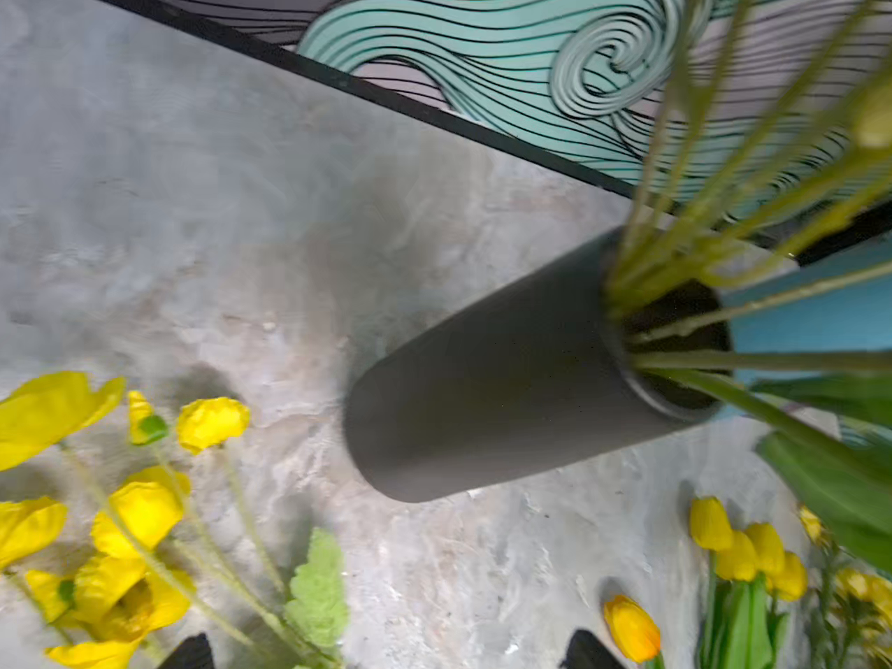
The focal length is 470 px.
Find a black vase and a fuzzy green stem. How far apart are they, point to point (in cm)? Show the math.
Black vase: at (511, 394), depth ≈ 18.4 cm
Fuzzy green stem: at (156, 566), depth ≈ 24.3 cm
Difference across the image ≈ 18.8 cm
Depth difference = 24.3 − 18.4 = 5.9 cm
Total distance = √(difference across the image² + depth difference²) = √(18.8² + 5.9²) = 19.7 cm
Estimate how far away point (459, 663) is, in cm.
32.5
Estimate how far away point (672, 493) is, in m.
0.452
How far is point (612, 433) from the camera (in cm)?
16.7
